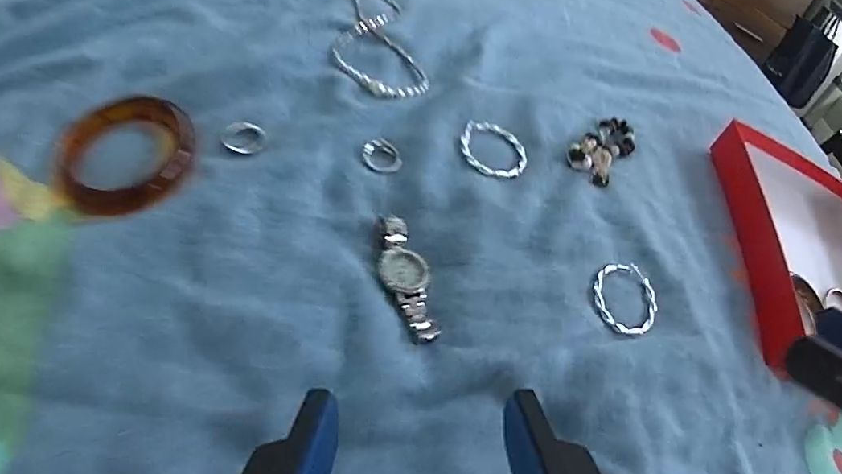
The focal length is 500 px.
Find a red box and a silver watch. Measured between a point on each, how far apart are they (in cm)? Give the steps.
Red box: pixel (797, 219), depth ≈ 35.7 cm
Silver watch: pixel (404, 273), depth ≈ 22.3 cm
Offset across the image ≈ 35.6 cm
Depth offset = 35.7 − 22.3 = 13.4 cm
Distance = √(offset across the image² + depth offset²) = √(35.6² + 13.4²) = 38.0 cm
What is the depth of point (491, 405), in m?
0.201
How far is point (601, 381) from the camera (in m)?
0.217
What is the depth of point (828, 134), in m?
1.422
